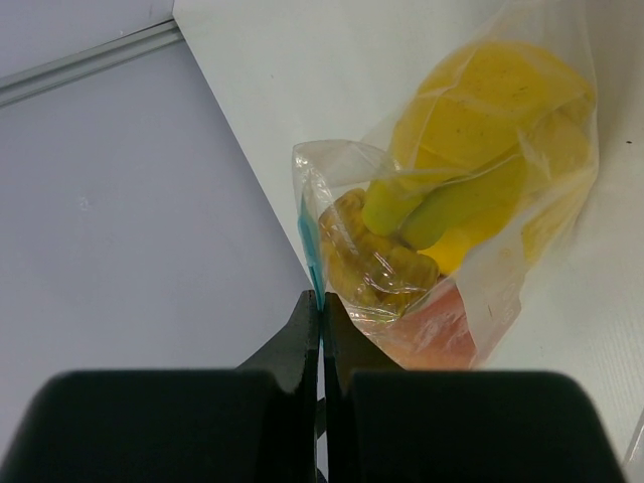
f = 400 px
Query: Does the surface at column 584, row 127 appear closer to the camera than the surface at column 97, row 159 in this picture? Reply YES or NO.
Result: YES
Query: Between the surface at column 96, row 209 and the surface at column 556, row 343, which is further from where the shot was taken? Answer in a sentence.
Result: The surface at column 96, row 209 is farther.
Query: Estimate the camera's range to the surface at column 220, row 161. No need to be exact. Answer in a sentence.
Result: It's roughly 0.75 metres from the lens.
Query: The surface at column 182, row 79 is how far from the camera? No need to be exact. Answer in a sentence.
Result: It's 0.71 metres away.
